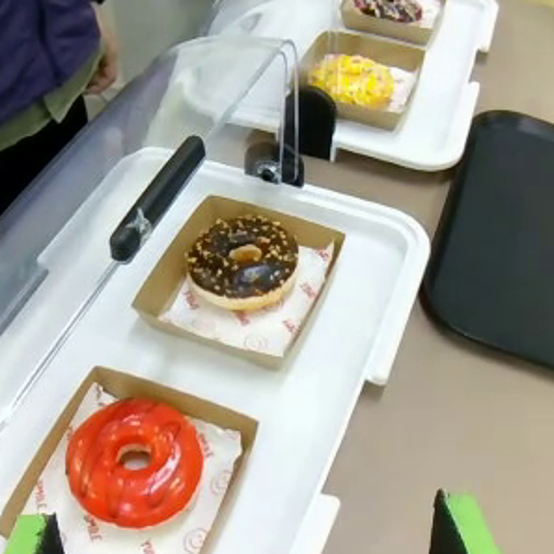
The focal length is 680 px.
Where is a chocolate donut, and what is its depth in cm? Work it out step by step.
Pixel: (243, 260)
Endpoints: (187, 263), (297, 263)
Size in pixels = 297 − 187 = 110 px
Physical size ≈ 9.0 cm
Depth = focal length × physical size / size in pixels = 680 × 9.0 / 110 = 55.6 cm
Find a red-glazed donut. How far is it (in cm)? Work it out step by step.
Pixel: (127, 497)
Endpoints: (68, 463), (202, 463)
Size in pixels = 202 − 68 = 134 px
Physical size ≈ 8.9 cm
Depth = focal length × physical size / size in pixels = 680 × 8.9 / 134 = 45.2 cm
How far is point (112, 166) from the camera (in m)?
0.432
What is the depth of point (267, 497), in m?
0.447
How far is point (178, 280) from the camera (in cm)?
55.8
